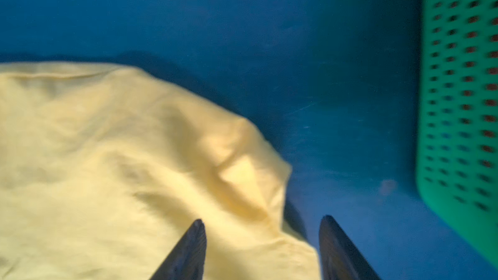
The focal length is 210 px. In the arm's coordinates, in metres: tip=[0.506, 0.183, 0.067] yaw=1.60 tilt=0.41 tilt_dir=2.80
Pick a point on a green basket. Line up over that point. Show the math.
Green basket: at (490, 82)
Where the gripper would land: (244, 188)
Offset right in the picture ≈ 0.112 m
Offset up in the picture ≈ 0.063 m
Picture right, in the arm's axes = (cos(yaw), sin(yaw)) = (cos(1.60), sin(1.60)) = (-0.029, 1.000)
Picture up, in the arm's axes = (-sin(yaw), cos(yaw)) = (-1.000, -0.029)
Move = offset right * picture right + offset up * picture up = 0.112 * (-0.029, 1.000) + 0.063 * (-1.000, -0.029) = (-0.066, 0.110) m
Goal = tip + move = (0.506, 0.183) + (-0.066, 0.110) = (0.440, 0.293) m
Distance to move = sqrt((-0.066)^2 + 0.110^2) = 0.128 m
Lined up before moving (within 0.02 m)? 0.128 >= 0.02, so no
